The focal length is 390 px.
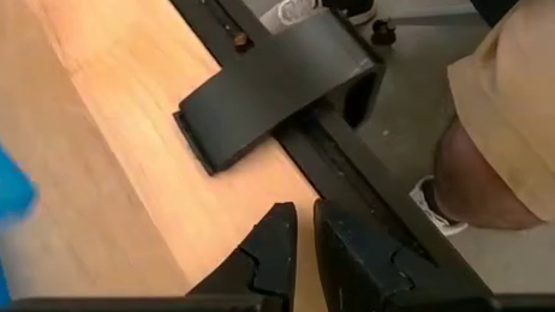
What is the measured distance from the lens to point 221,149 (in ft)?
0.372

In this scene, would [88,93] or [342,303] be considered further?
[88,93]

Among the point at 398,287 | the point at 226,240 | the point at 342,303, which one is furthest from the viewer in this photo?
the point at 226,240

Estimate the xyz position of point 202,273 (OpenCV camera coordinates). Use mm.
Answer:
(-22, 34, 115)

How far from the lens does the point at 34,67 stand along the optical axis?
138 millimetres

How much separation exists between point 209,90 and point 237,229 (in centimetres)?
4.3

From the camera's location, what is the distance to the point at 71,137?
13.0cm

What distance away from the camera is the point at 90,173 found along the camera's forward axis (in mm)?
126

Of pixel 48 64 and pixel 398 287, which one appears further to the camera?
pixel 48 64

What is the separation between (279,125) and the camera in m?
0.116

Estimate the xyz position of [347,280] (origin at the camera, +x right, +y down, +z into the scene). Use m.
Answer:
(0.014, 0.025, 0.078)

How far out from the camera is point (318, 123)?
0.385 ft

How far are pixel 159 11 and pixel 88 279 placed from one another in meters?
0.092

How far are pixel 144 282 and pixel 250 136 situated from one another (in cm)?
5.4

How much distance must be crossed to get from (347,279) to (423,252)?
0.132ft

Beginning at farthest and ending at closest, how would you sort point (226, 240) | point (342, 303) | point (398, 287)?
point (226, 240), point (342, 303), point (398, 287)

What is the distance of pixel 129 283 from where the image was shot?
11.7 centimetres

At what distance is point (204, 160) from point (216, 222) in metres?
0.019

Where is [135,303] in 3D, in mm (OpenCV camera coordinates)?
(-13, 14, 36)

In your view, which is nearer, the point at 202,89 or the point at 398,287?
the point at 398,287

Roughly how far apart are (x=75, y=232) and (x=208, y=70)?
67mm

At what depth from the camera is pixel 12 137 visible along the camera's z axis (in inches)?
5.19

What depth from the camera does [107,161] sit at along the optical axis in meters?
0.125
